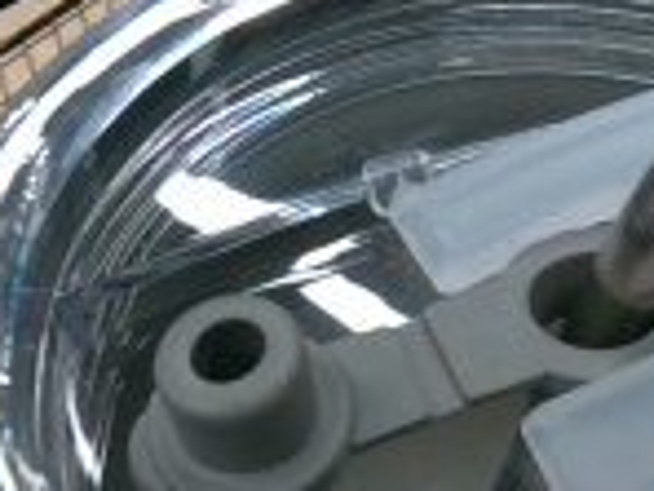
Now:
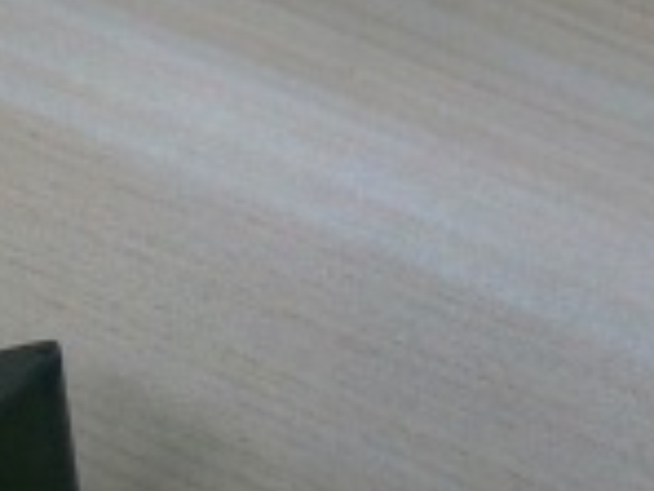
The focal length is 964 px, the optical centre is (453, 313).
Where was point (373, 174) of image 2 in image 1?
out of view
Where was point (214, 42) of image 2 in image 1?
out of view
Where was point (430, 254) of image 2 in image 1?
out of view
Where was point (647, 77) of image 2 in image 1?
out of view
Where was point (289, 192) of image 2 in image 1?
out of view
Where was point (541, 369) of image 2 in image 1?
out of view
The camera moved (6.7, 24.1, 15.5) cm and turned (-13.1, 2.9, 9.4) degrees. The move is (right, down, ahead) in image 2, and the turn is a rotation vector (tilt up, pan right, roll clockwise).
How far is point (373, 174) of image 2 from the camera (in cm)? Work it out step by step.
Match in image 1: out of view, so can't triangulate
Estimated depth ≈ 12.0 cm
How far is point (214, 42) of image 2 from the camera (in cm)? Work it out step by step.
Match in image 1: out of view, so can't triangulate
Estimated depth ≈ 12.9 cm
